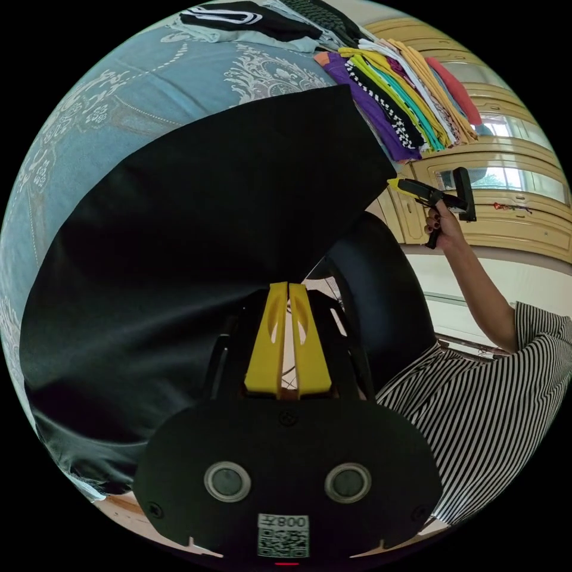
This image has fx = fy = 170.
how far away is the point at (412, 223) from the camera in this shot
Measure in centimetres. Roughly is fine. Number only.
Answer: 158
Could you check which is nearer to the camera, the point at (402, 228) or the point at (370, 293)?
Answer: point at (370, 293)
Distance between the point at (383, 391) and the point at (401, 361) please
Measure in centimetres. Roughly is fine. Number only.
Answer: 9
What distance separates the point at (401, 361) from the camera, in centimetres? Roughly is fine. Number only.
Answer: 36
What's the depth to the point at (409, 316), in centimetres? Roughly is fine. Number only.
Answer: 37
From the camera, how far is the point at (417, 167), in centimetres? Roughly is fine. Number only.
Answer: 107
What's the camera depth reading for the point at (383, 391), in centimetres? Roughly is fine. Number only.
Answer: 33
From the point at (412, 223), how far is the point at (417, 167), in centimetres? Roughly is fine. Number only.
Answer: 69
